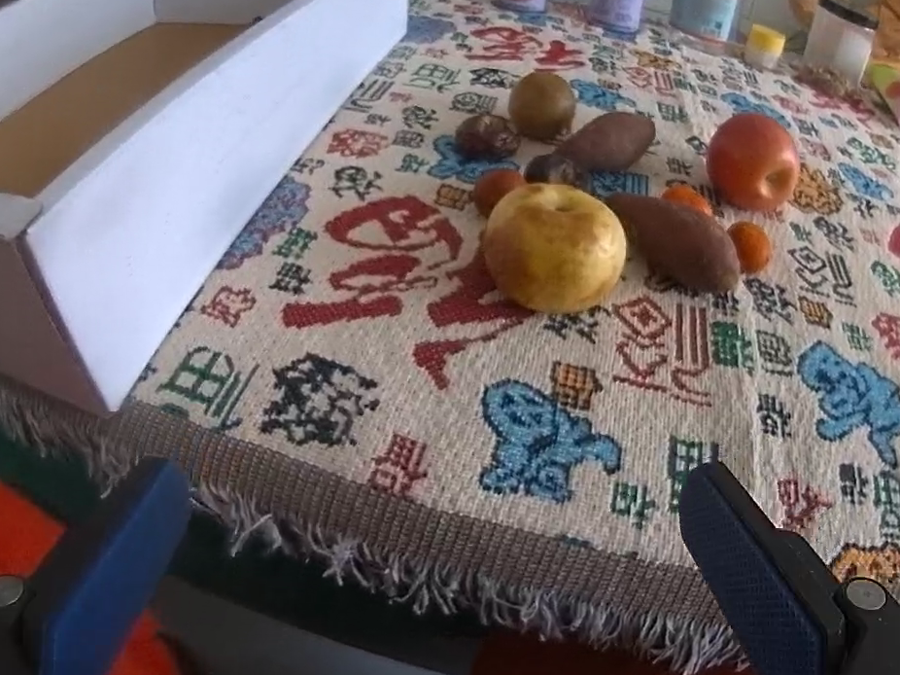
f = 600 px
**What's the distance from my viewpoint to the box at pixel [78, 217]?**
It's roughly 7.3 inches from the lens.

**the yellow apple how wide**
2.6 inches

